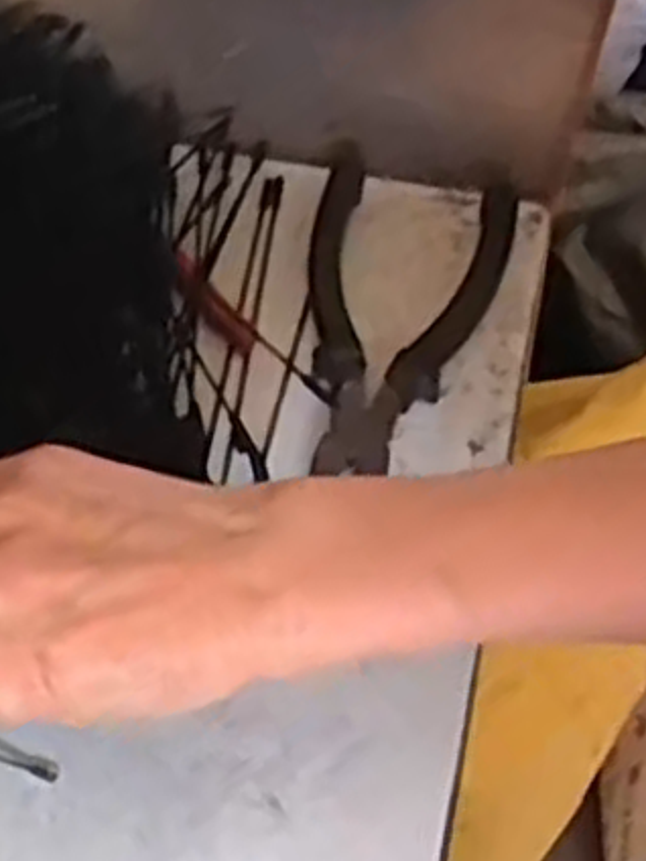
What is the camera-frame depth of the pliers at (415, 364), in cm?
46.9
